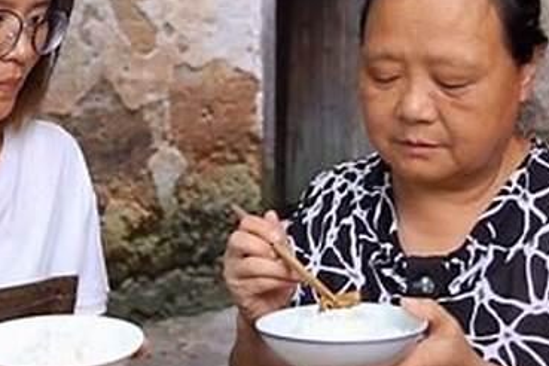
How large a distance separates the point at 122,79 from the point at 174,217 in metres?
0.69

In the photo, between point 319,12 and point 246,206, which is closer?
point 246,206

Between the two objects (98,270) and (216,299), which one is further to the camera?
(216,299)

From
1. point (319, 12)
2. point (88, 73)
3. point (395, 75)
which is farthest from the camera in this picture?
point (319, 12)

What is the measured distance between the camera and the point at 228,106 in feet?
15.9

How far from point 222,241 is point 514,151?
3.33 metres

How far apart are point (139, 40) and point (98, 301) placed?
8.97 feet

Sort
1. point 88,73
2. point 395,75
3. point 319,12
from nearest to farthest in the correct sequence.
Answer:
point 395,75 → point 88,73 → point 319,12

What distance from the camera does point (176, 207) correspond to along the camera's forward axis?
482 centimetres

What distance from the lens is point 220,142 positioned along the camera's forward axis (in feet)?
16.0

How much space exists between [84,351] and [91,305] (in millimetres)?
464

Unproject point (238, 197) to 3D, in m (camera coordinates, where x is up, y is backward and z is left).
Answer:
(-0.06, -4.99, 0.16)

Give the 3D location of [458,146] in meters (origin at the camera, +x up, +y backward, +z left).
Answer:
(0.05, -1.62, -0.27)

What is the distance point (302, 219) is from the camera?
1.86 m

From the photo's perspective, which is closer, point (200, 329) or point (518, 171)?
point (518, 171)

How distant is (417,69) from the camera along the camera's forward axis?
5.27 feet

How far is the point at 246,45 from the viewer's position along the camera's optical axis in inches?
193

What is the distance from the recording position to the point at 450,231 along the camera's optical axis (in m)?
1.71

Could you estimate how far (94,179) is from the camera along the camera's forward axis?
14.7 feet

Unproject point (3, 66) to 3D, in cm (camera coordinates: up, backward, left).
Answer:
(17, -161, 40)

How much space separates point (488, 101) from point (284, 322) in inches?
17.3

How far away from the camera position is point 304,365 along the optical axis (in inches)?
51.8

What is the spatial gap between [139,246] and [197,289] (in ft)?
1.39
